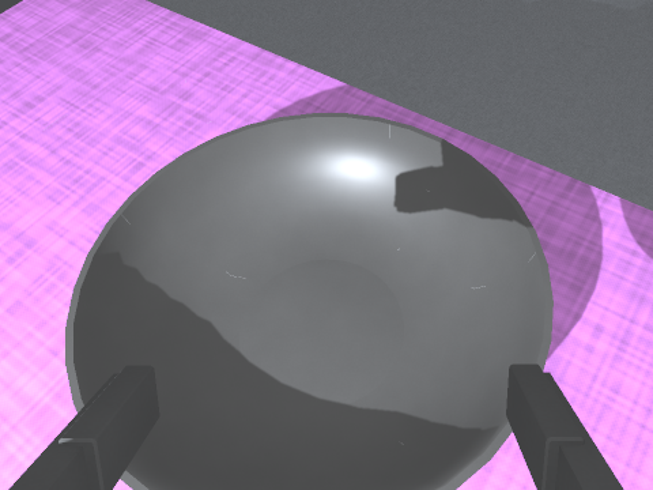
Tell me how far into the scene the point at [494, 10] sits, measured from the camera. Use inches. 57.5 in
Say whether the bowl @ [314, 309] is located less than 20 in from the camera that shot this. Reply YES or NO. YES
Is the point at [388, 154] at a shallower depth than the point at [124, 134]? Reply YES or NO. YES
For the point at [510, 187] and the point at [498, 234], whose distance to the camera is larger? the point at [510, 187]
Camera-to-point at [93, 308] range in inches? 9.6 in
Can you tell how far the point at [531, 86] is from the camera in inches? 50.4 in
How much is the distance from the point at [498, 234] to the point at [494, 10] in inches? 55.3 in
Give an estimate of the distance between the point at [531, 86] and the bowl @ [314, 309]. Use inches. 46.7 in
